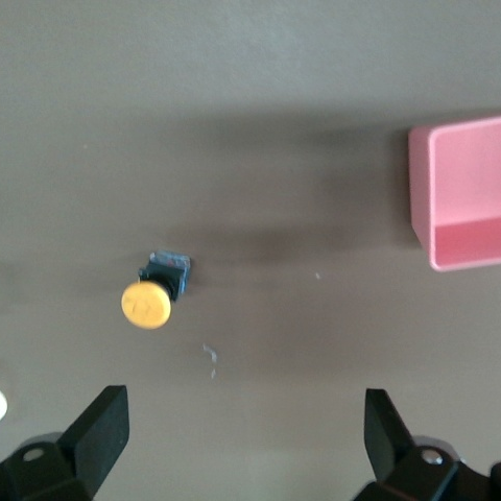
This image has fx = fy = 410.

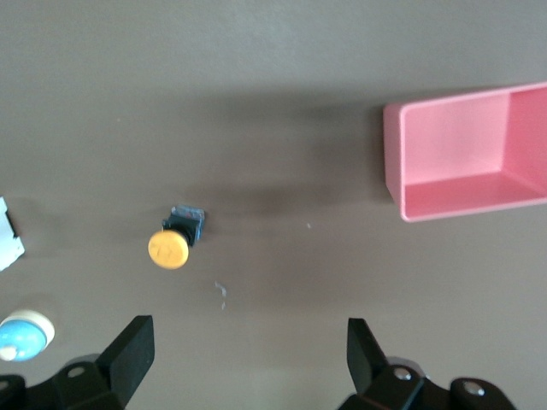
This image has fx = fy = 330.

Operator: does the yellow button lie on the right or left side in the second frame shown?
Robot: left
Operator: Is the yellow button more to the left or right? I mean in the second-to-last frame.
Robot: left
